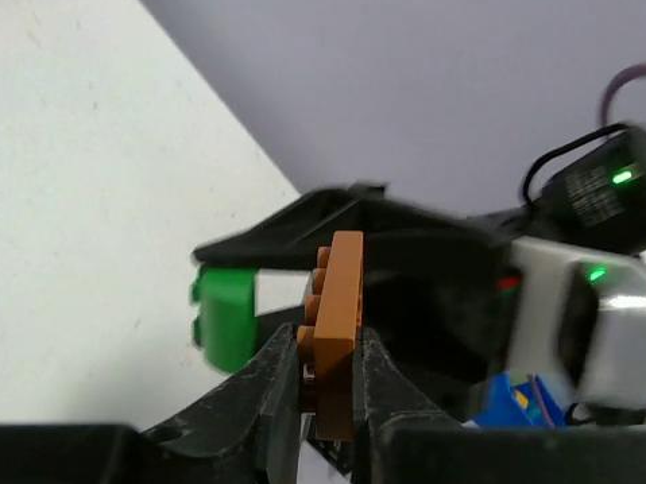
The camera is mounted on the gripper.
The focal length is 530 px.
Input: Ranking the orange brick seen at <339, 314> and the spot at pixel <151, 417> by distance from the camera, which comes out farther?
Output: The spot at pixel <151, 417>
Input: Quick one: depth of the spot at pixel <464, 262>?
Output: 201 mm
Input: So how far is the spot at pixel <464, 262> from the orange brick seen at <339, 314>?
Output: 90 mm
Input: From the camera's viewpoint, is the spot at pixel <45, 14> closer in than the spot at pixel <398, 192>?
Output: Yes
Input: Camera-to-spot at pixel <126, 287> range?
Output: 440 mm
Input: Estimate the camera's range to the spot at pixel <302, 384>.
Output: 125 mm
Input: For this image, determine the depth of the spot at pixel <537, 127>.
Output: 703 mm
